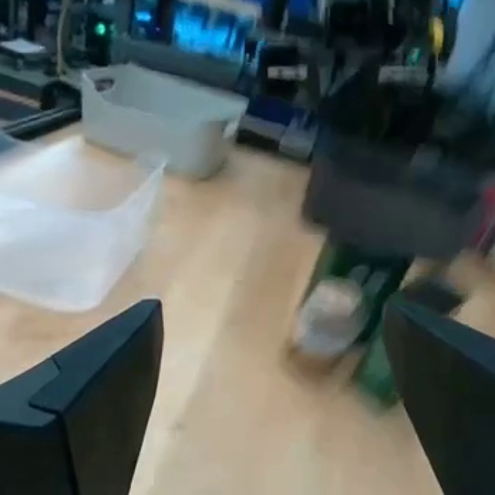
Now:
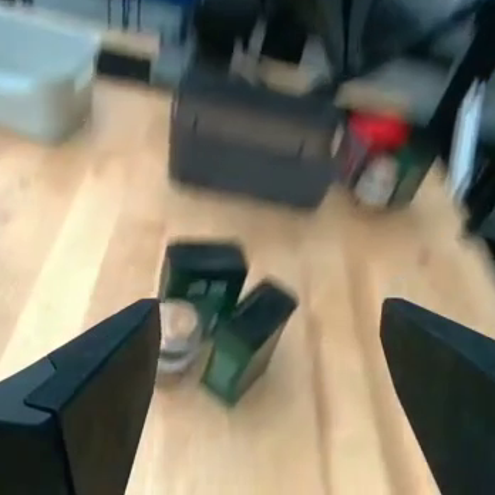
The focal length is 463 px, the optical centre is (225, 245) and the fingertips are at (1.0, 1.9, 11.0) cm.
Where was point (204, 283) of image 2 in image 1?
[366, 269]
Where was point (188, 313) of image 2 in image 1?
[349, 292]
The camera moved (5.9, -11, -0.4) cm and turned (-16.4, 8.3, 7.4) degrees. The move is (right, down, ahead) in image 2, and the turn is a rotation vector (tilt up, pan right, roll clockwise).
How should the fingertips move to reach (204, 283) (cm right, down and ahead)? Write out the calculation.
In image 1: (366, 269)
Lens distortion: small
Corrected for the turn = (366, 269) rotated by (16.4, -8.3, -7.4) degrees = (292, 122)
Disparity in y = 122 − 283 = -161 px
Pixels from centre = 122 − 245 = -123 px
Depth = (focal length × move down − pixels from centre × move ahead) ÷ disparity = (463 × (-11) − (-123) × (-0.4)) ÷ (-161) = (-5093 − 49.2) ÷ (-161) = -5142.2 ÷ (-161) = 31.9 cm
Right of the camera = (x − centre x) × depth ÷ focal length = (204 − 225) × 31.9 ÷ 463 = -1.4 cm
Down from the camera = (y − centre y) × depth ÷ focal length = (283 − 245) × 31.9 ÷ 463 = 2.6 cm
Offset = (right, down, depth) − fingertips = (-1.4, 2.6, 31.9) − (1.0, 1.9, 11.0) = (-2.4, 0.7, 20.9) cm
Is that point where the fingertips would close? no
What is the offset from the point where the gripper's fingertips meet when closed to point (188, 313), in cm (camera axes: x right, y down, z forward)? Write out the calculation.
In image 1: (349, 292)
Lens distortion: small
Corrected for the turn = (349, 292) rotated by (16.4, -8.3, -7.4) degrees = (277, 147)
Disparity in y = 147 − 313 = -166 px
Pixels from centre = 147 − 245 = -98 px
Depth = (focal length × move down − pixels from centre × move ahead) ÷ disparity = (463 × (-11) − (-98) × (-0.4)) ÷ (-166) = (-5093 − 39.2) ÷ (-166) = -5132.2 ÷ (-166) = 30.9 cm
Right of the camera = (x − centre x) × depth ÷ focal length = (188 − 225) × 30.9 ÷ 463 = -2.5 cm
Down from the camera = (y − centre y) × depth ÷ focal length = (313 − 245) × 30.9 ÷ 463 = 4.5 cm
Offset = (right, down, depth) − fingertips = (-2.5, 4.5, 30.9) − (1.0, 1.9, 11.0) = (-3.5, 2.6, 19.9) cm
Is that point where the fingertips would close? no
